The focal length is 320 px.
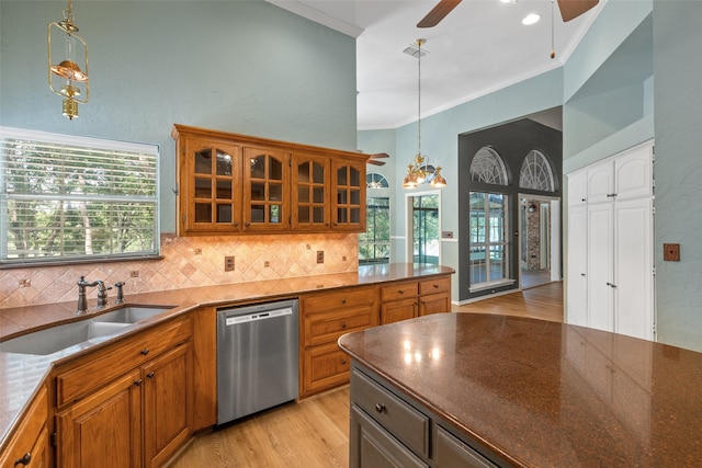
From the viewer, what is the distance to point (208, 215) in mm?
2465

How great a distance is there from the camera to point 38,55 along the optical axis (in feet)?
6.90

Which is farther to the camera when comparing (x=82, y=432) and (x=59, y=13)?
(x=59, y=13)

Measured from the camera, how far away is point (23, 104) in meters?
2.05

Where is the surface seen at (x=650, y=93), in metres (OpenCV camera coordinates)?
(3.27, -1.53, 3.44)

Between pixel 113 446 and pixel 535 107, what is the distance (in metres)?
5.58

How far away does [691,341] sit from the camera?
6.36ft

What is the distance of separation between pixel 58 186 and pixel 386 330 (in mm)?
2416

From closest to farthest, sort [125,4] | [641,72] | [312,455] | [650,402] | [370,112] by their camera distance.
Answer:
[650,402]
[312,455]
[125,4]
[641,72]
[370,112]

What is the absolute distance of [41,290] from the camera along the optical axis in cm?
207

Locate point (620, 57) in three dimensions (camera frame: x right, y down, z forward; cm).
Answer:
(257, -169, 301)

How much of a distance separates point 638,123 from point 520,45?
1.92 metres

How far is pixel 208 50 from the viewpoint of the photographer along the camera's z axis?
2744 millimetres

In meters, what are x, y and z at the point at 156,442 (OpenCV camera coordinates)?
(-1.08, 1.16, 1.75)

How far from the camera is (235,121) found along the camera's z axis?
2.87m

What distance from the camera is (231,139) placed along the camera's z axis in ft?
8.24

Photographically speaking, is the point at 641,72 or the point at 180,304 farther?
the point at 641,72

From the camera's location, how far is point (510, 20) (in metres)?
3.34

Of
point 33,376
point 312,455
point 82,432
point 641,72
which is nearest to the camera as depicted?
point 33,376

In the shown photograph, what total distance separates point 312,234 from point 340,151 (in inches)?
33.4

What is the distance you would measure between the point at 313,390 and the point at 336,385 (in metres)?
0.22

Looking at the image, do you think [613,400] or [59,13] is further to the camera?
[59,13]

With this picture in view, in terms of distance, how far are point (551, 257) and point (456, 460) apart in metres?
8.48
